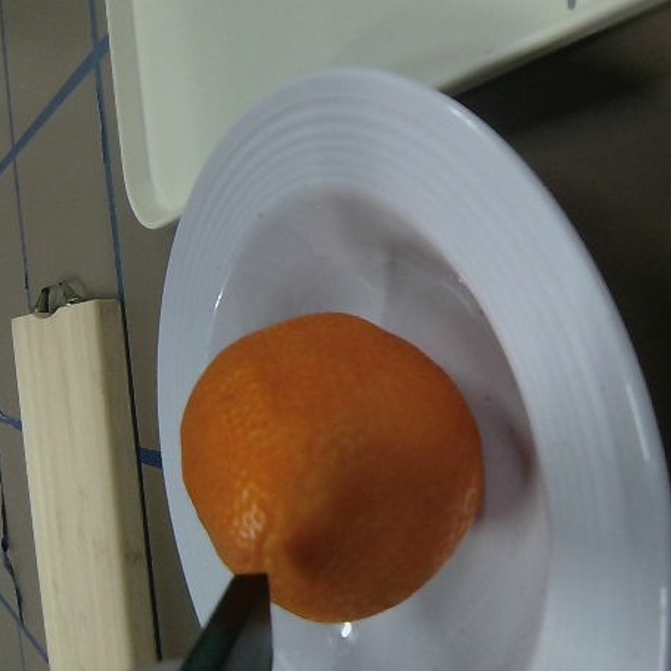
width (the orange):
6.5 cm.
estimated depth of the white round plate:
17.4 cm.
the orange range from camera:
14.1 cm.
